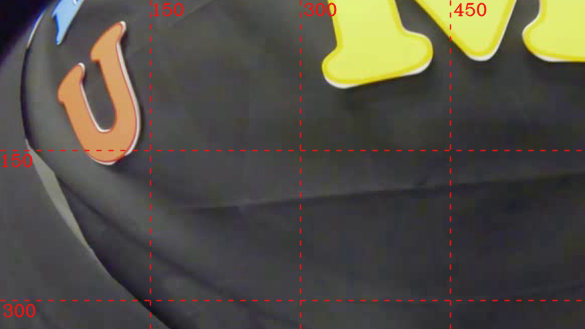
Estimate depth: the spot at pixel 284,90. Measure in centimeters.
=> 42.7 cm
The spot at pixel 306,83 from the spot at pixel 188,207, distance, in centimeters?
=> 41.0 cm
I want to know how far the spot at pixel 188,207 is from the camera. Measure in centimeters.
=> 67.0 cm
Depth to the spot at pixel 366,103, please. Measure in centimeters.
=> 38.7 cm
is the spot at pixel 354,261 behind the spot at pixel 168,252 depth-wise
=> no
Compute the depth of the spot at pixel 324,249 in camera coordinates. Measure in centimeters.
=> 58.0 cm
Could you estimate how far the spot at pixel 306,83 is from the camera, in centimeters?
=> 40.7 cm
